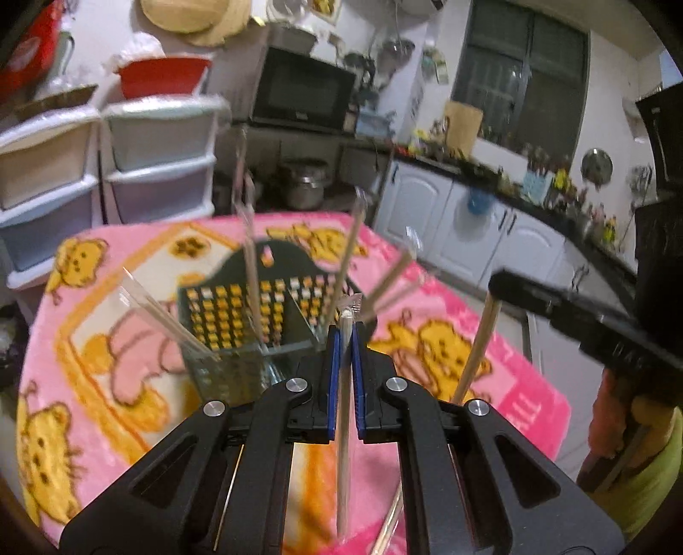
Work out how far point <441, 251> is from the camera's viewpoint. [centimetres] Approx. 168.6 cm
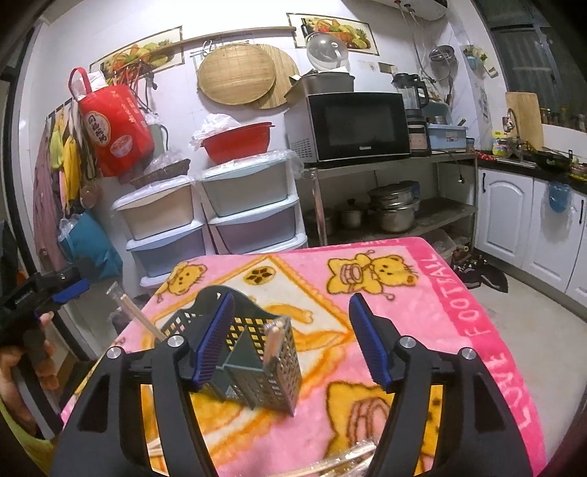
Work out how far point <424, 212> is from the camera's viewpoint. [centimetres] Approx. 117.8 cm
